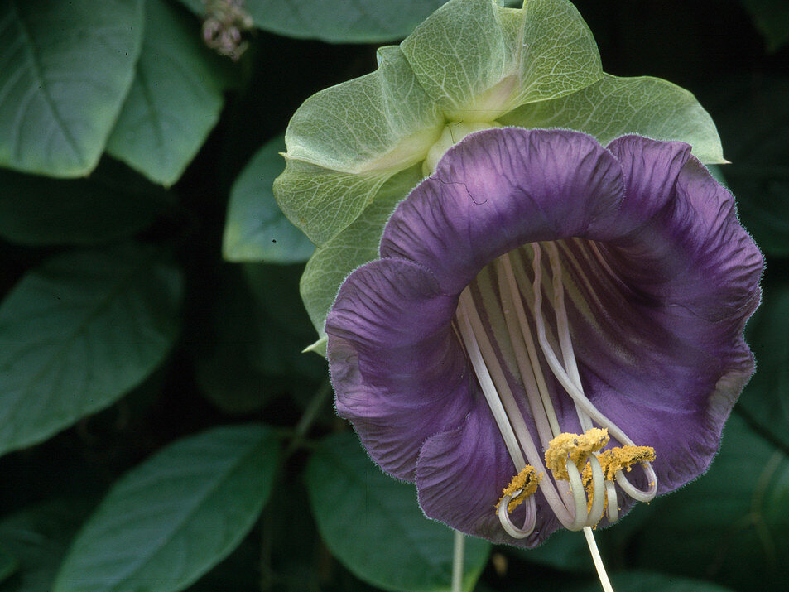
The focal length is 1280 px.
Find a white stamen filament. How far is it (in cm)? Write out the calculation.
Pixel: (576, 382)
Edge pixels: (531, 244), (644, 501)
Size in pixels = sqrt((644 - 531)^2 + (501 - 244)^2) = 281 px
Physical size ≈ 3.6 cm
Distance = focal length * physical size / size in pixels = 1280 * 3.6 / 281 = 16.4 cm
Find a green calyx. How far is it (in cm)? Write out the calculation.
Pixel: (449, 106)
Edge pixels: (274, 190), (671, 84)
Size in pixels = sqrt((671 - 274)^2 + (190 - 84)^2) = 411 px
Physical size ≈ 5.3 cm
Distance = focal length * physical size / size in pixels = 1280 * 5.3 / 411 = 16.5 cm
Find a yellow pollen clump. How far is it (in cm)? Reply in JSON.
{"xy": [573, 450], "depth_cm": 16.0}
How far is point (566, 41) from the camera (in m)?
0.163
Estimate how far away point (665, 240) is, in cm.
15.9
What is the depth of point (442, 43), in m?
0.160
